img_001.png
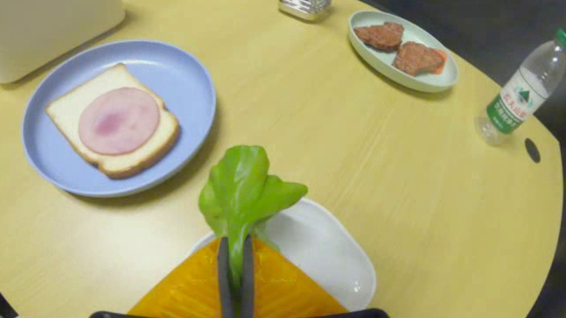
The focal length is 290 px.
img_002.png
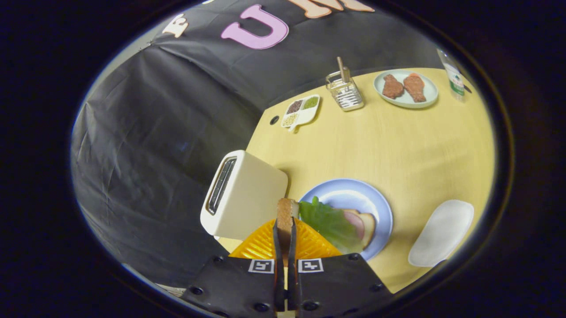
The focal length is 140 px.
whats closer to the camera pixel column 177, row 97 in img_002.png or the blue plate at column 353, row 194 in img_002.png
The blue plate at column 353, row 194 in img_002.png.
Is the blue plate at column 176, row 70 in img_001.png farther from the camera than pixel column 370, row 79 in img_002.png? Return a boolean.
False
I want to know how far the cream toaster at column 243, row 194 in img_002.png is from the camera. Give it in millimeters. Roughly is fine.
274 millimeters.
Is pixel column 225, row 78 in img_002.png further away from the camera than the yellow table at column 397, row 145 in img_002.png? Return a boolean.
True
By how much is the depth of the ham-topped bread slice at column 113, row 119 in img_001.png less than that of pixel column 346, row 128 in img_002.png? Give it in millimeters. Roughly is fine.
112 millimeters.
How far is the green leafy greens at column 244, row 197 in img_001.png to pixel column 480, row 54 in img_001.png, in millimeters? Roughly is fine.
696 millimeters.
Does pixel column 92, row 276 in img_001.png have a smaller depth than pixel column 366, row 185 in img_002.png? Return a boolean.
True
